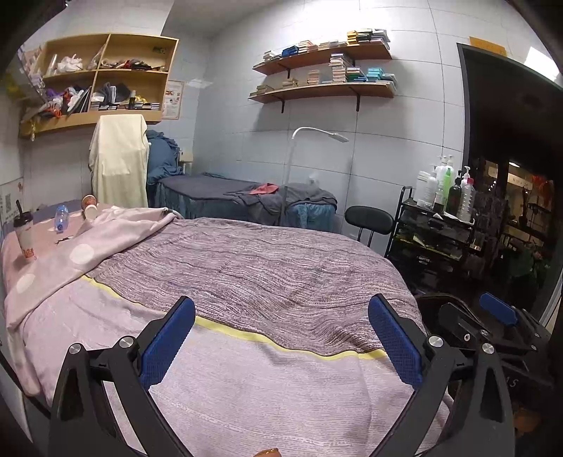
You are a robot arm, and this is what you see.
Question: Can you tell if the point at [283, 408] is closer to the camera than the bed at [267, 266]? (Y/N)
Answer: Y.

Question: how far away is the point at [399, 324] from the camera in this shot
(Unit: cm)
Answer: About 7.9 cm.

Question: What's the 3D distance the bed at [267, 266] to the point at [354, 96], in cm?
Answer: About 139.1 cm.

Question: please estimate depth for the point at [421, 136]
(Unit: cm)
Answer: About 99.4 cm.

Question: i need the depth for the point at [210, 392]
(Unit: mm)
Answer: About 155 mm.

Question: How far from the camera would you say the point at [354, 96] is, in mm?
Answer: About 1208 mm.

